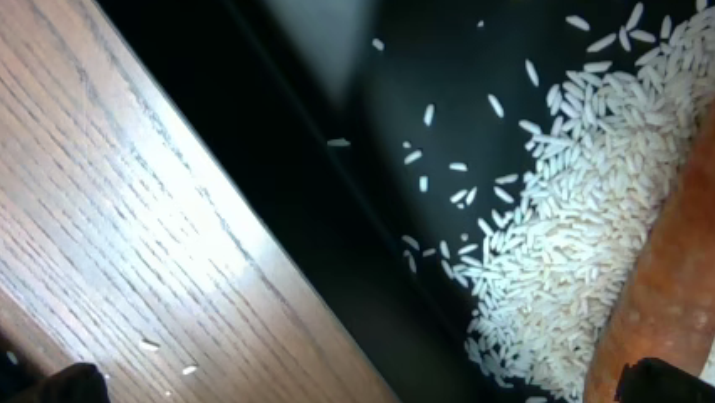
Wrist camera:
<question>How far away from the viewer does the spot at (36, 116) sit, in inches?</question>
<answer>6.8</answer>
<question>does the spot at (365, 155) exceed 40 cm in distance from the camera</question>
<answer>No.</answer>
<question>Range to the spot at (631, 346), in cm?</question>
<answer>15.6</answer>
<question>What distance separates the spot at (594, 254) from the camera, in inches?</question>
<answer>6.5</answer>
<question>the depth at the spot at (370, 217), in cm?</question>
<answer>17.0</answer>
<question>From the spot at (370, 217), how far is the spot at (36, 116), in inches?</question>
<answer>4.4</answer>
